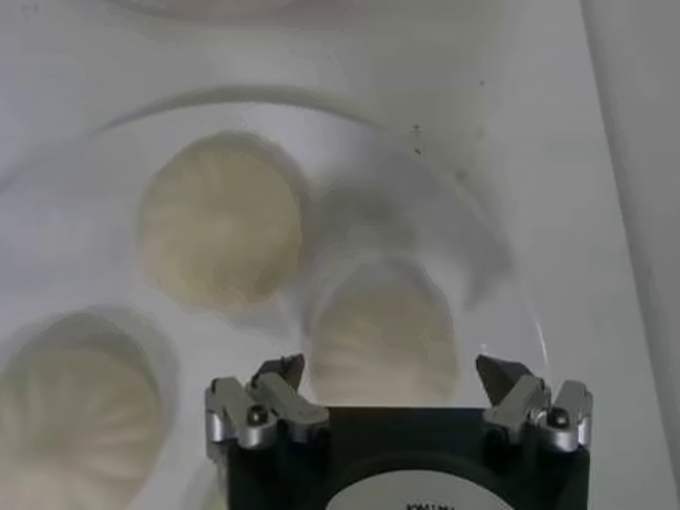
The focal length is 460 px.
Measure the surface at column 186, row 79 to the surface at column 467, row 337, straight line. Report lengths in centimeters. 21.9 cm
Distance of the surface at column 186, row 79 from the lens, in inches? 10.4 in
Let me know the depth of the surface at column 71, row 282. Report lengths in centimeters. 22.7 cm
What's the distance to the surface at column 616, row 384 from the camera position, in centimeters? 28.9 cm
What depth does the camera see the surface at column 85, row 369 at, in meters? 0.205 m
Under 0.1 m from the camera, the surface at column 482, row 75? No
